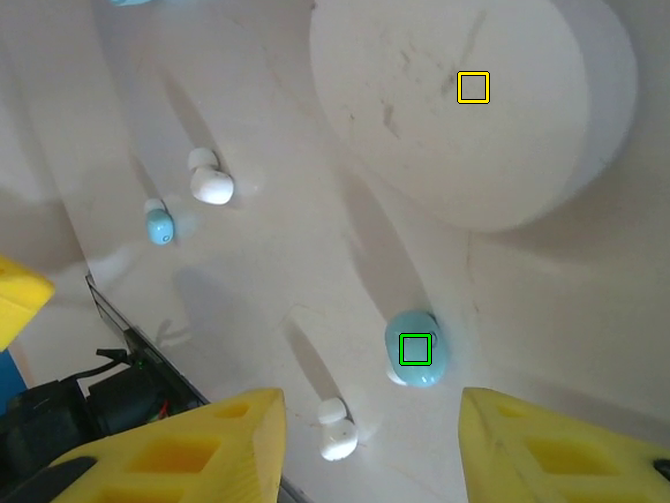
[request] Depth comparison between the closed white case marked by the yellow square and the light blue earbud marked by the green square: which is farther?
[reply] the light blue earbud
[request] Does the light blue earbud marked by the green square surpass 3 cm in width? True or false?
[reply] false
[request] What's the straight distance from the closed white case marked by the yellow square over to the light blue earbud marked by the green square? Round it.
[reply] ~8 cm
